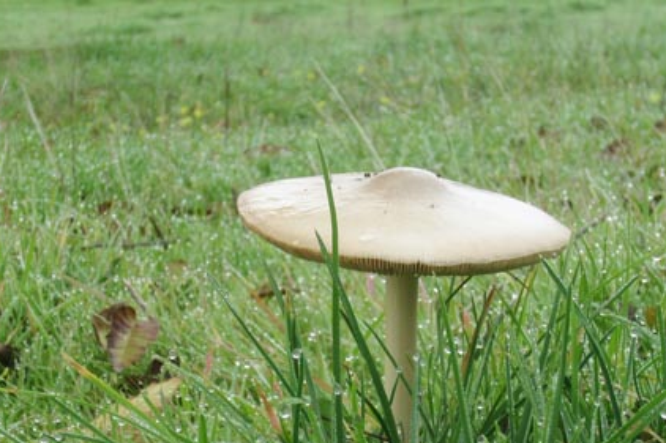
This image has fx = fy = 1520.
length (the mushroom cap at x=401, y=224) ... 10.4 cm
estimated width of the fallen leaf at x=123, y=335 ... 2.7 cm
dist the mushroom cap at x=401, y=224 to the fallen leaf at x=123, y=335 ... 26.0 cm
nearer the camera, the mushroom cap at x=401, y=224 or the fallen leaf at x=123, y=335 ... the mushroom cap
